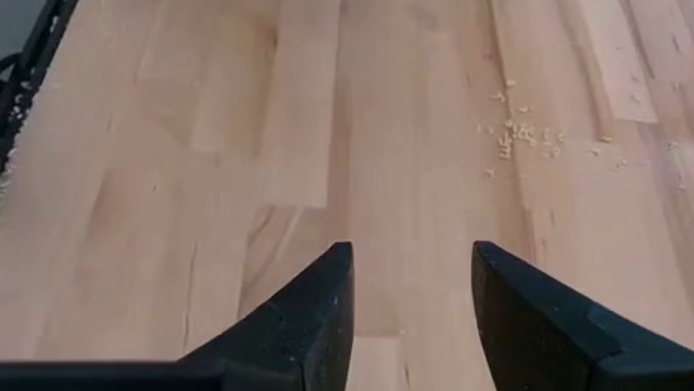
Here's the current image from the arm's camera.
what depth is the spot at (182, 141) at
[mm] 318 millimetres.
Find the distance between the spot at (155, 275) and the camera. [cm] 27.8 centimetres.
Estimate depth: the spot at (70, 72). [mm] 331 millimetres.
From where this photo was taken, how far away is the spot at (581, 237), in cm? 32.6 centimetres.
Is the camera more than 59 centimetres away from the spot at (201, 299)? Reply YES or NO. NO.
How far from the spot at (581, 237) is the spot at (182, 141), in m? 0.278 metres.
